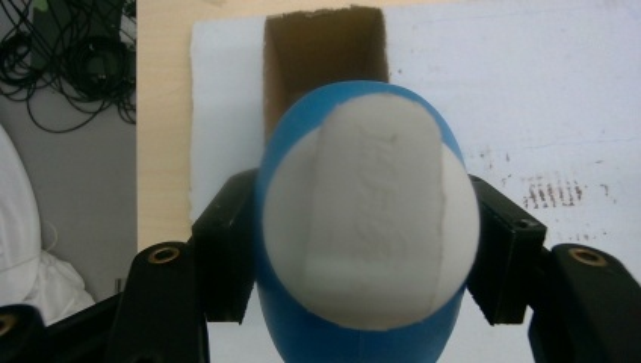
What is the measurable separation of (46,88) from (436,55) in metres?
1.364

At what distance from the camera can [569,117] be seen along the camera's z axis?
412 millimetres

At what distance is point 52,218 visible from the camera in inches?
43.96

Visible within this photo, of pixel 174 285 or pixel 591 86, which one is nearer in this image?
pixel 174 285

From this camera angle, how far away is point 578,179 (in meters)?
0.404

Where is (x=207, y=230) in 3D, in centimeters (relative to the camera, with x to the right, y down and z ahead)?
(-2.5, 1.1, 7.2)

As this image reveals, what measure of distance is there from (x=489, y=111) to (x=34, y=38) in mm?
1440

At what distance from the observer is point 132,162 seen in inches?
44.16

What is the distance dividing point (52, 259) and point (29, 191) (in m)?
0.257

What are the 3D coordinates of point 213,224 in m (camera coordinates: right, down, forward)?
(-0.024, 0.009, 0.073)

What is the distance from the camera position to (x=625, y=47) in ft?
1.376

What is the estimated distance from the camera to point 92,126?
1141 millimetres

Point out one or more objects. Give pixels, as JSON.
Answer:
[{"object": "bottle", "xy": [371, 210]}]

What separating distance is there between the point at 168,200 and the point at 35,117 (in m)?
1.122

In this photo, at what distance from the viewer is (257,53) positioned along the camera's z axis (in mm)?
442

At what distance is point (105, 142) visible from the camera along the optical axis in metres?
1.134

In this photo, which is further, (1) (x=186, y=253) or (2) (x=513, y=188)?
(2) (x=513, y=188)

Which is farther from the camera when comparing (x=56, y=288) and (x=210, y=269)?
(x=56, y=288)
